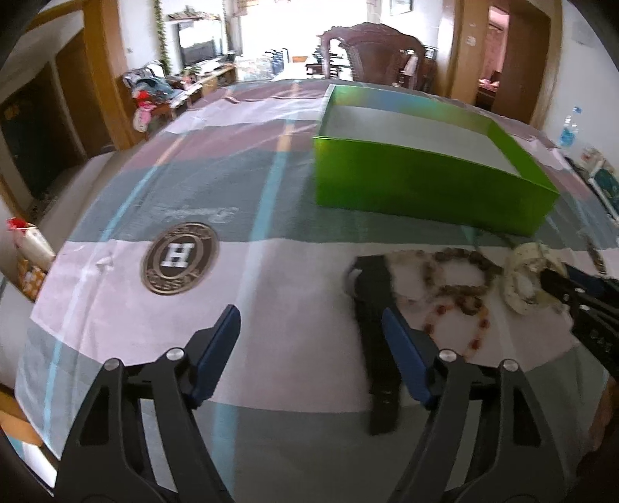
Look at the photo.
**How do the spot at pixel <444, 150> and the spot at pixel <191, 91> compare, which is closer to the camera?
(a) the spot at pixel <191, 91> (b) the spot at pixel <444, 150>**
b

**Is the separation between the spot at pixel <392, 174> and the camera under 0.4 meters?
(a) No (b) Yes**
b

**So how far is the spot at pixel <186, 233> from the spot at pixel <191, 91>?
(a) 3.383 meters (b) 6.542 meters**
a

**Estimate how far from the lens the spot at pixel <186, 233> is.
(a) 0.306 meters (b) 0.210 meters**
b

